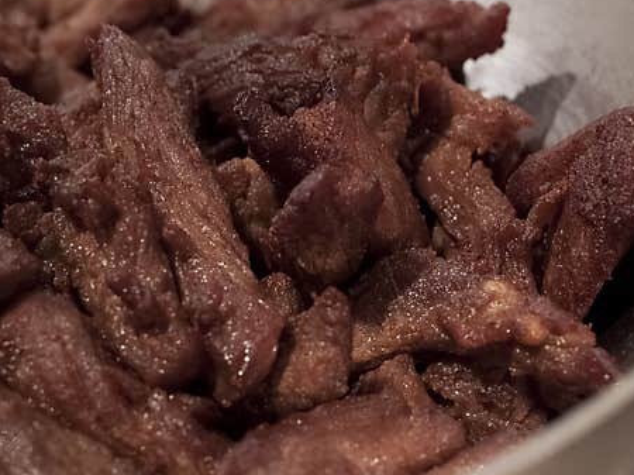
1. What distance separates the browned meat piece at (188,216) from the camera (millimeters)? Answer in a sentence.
Relative to the camera, the browned meat piece at (188,216) sits at a depth of 306 mm.
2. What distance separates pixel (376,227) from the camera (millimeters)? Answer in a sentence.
Relative to the camera, pixel (376,227) sits at a depth of 313 mm.
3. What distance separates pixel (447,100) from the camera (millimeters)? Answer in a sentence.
Relative to the camera, pixel (447,100) sits at a depth of 337 mm.
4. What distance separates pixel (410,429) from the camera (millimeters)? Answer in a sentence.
Relative to the camera, pixel (410,429) sits at a depth of 289 mm.
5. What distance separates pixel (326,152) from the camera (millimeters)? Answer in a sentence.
Relative to the camera, pixel (326,152) sits at a depth of 311 mm.
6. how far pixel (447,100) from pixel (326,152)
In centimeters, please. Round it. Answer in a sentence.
The vector from pixel (447,100) to pixel (326,152) has a length of 3 cm.
